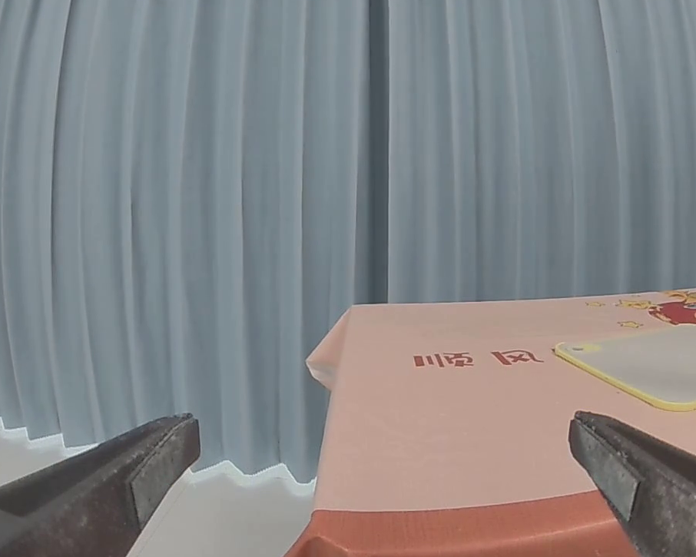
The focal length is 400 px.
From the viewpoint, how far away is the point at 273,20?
3.748 ft

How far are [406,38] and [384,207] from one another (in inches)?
21.41

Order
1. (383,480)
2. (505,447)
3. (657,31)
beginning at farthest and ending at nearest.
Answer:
(657,31), (505,447), (383,480)

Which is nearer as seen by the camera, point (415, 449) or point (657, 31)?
point (415, 449)

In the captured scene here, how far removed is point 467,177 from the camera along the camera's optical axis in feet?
3.904

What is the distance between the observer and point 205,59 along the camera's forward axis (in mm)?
1175

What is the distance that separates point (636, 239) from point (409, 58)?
0.994m

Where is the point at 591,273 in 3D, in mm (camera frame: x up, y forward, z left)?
(-1, 1215, -811)

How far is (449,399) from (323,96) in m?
1.067

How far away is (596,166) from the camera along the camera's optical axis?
1166 millimetres

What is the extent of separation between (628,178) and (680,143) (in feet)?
1.017

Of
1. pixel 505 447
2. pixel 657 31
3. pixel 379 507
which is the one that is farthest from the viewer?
pixel 657 31

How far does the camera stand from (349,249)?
1.199 m

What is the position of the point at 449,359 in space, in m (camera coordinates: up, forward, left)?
(-0.092, 0.445, -0.112)

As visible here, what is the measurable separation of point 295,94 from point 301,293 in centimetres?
61.9

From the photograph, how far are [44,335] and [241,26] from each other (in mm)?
1340

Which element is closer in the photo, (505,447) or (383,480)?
(383,480)

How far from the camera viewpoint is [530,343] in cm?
48.0

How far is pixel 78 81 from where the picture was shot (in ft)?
3.942

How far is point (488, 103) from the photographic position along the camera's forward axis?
1.175m

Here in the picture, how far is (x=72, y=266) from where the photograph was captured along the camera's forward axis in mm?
1296

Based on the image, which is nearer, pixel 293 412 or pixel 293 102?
pixel 293 102

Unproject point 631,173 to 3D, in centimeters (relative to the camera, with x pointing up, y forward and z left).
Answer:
(34.4, 117.8, -98.8)
